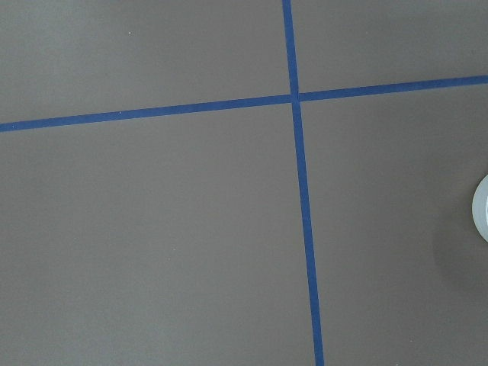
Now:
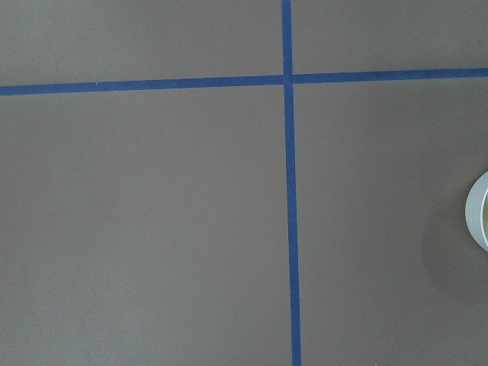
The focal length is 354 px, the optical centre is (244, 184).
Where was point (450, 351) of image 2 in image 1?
[468, 347]
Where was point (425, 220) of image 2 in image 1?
[434, 222]
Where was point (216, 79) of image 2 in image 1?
[229, 102]
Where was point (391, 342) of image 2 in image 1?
[410, 342]
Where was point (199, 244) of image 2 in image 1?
[221, 255]
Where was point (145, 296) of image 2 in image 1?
[172, 307]
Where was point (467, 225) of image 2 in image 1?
[475, 224]
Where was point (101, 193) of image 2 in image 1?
[128, 212]
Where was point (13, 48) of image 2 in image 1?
[44, 85]
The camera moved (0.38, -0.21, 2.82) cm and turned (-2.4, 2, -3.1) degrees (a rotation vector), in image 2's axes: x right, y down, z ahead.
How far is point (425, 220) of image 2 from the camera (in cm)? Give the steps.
Match in image 1: (434, 222)
Lens distortion: small
Corrected for the turn = (434, 222) rotated by (2.4, -2, 3.1) degrees = (416, 216)
Shift in x = 416 - 425 = -9 px, too small to triangulate
Estimated depth ≈ 38.7 cm
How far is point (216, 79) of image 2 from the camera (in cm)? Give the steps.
Match in image 1: (229, 102)
Lens distortion: small
Corrected for the turn = (229, 102) rotated by (2.4, -2, 3.1) degrees = (221, 85)
Shift in y = 85 - 79 = 6 px, too small to triangulate
Estimated depth ≈ 38.3 cm
